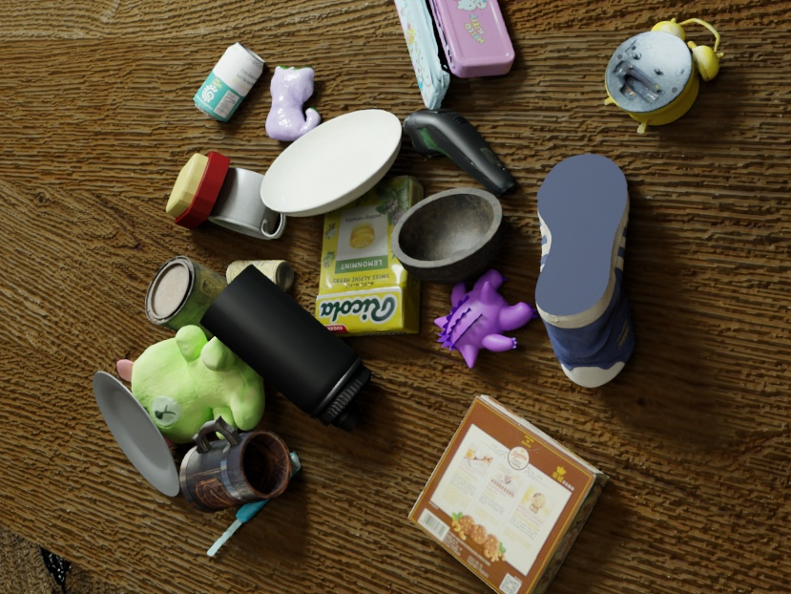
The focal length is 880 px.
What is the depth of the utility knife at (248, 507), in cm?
101.9
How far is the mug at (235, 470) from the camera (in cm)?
98.3
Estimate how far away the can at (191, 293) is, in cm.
109.7
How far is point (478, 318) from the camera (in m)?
0.867
